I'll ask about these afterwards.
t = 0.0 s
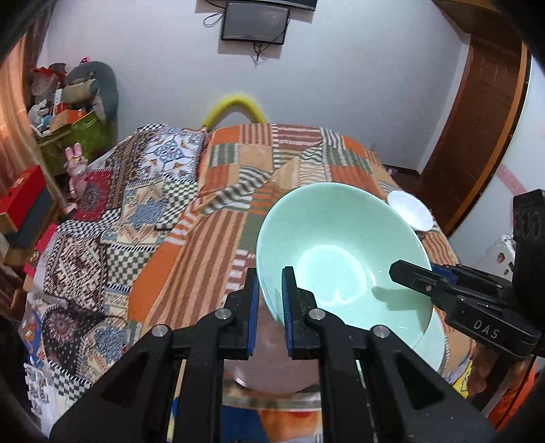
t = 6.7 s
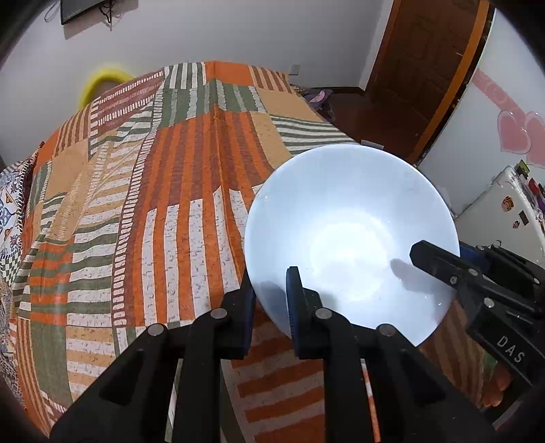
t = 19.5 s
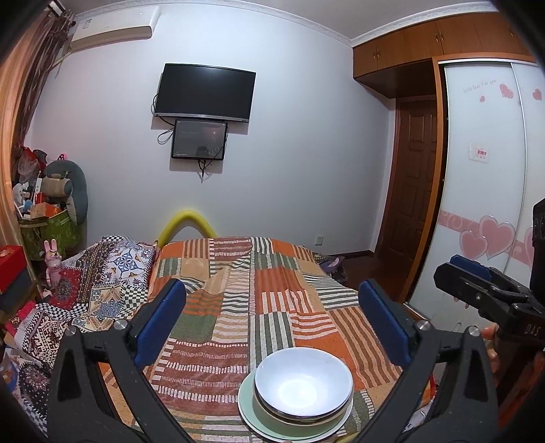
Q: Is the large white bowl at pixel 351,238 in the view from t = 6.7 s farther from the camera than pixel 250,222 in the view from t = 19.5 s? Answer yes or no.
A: no
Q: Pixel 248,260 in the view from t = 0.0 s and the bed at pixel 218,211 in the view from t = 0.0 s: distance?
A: 14 centimetres
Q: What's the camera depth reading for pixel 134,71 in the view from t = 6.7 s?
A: 71 centimetres
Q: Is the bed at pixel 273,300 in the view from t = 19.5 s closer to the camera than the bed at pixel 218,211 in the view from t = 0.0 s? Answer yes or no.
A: no
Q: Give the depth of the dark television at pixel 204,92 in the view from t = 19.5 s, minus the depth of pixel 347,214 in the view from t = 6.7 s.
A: 110 centimetres
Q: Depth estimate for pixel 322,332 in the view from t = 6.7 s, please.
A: 7 centimetres
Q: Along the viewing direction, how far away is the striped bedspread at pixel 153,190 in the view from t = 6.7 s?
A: 20 centimetres
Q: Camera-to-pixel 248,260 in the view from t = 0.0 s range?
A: 36 centimetres
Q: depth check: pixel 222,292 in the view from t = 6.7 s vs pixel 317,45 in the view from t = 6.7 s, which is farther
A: pixel 317,45 in the view from t = 6.7 s
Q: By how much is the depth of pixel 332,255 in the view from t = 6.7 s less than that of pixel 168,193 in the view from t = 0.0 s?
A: 38 centimetres
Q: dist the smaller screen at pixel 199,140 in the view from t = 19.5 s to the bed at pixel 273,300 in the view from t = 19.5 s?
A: 123 centimetres
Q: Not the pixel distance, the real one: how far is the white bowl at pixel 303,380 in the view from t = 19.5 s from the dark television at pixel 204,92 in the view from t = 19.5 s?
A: 164 centimetres
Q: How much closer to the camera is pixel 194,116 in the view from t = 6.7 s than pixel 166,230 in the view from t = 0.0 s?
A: 19 centimetres
